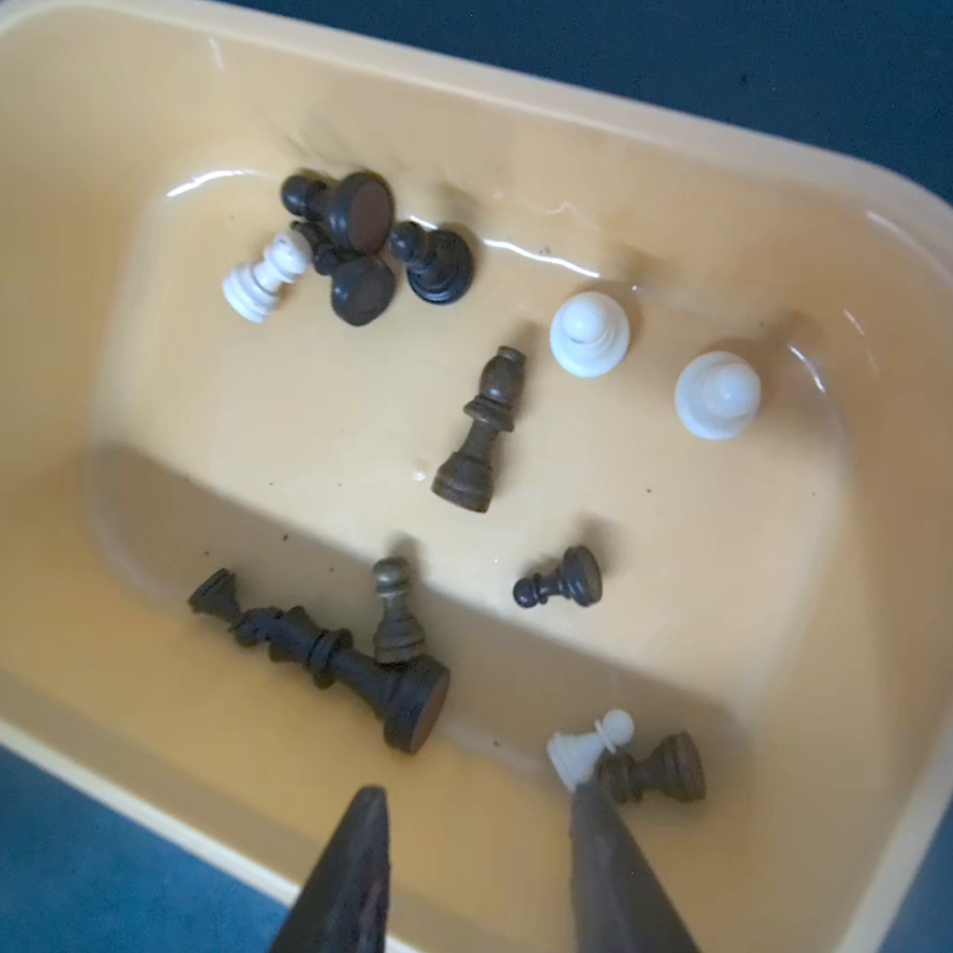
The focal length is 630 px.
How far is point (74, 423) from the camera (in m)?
0.201
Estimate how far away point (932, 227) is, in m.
0.102
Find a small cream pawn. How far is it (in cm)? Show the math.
Position in the image: (574, 752)
Opposite edges: (555, 769), (626, 713)
Span in the image = √((626 - 555)² + (769 - 713)²) = 90 px
Actual span ≈ 2.5 cm
Distance = focal length · actual span / span in the image = 630 · 2.5 / 90 = 17.5 cm
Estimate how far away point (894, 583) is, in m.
0.139
